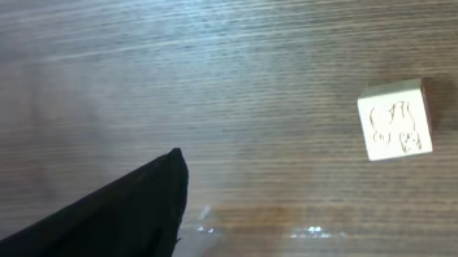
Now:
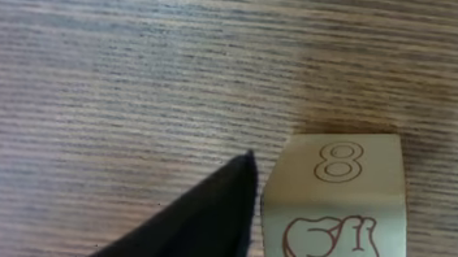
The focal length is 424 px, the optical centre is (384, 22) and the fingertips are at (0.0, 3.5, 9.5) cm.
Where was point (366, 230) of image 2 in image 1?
[405, 107]
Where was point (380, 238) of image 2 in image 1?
[412, 110]
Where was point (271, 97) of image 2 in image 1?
[354, 70]
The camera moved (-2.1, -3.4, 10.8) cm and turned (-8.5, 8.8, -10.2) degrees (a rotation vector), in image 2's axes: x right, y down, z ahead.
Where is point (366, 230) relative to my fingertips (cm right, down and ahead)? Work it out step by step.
Same point in image 1: (405, 107)
Lens distortion: small
Corrected for the turn = (405, 107) rotated by (8.5, -8.8, 10.2) degrees = (330, 40)
Parallax in y = 40 - 230 = -190 px
Pixels from centre = 40 - 22 = 18 px
Depth = (focal length × move down - pixels from centre × move ahead) / parallax = (424 × (-3.4) - 18 × 10.8) / (-190) = (-1441.6 - 194.4) / (-190) = -1636 / (-190) = 8.6 cm
Right of the camera = (x - centre x) × depth / focal length = (366 - 384) × 8.6 / 424 = -0.4 cm
Down from the camera = (y - centre y) × depth / focal length = (230 - 22) × 8.6 / 424 = 4.2 cm
From the fingertips = (right, down, depth) - fingertips = (-0.4, 4.2, 8.6) - (0.0, 3.5, 9.5) = (-0.4, 0.7, -0.9) cm
Is that point where the fingertips would close? yes
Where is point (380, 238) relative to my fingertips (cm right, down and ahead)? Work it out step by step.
Same point in image 1: (412, 110)
Lens distortion: small
Corrected for the turn = (412, 110) rotated by (8.5, -8.8, 10.2) degrees = (337, 44)
Parallax in y = 44 - 238 = -194 px
Pixels from centre = 44 - 22 = 22 px
Depth = (focal length × move down - pixels from centre × move ahead) / parallax = (424 × (-3.4) - 22 × 10.8) / (-194) = (-1441.6 - 237.6) / (-194) = -1679.2 / (-194) = 8.7 cm
Right of the camera = (x - centre x) × depth / focal length = (380 - 384) × 8.7 / 424 = -0.1 cm
Down from the camera = (y - centre y) × depth / focal length = (238 - 22) × 8.7 / 424 = 4.4 cm
From the fingertips = (right, down, depth) - fingertips = (-0.1, 4.4, 8.7) - (0.0, 3.5, 9.5) = (-0.1, 0.9, -0.8) cm
Is that point where the fingertips would close? yes
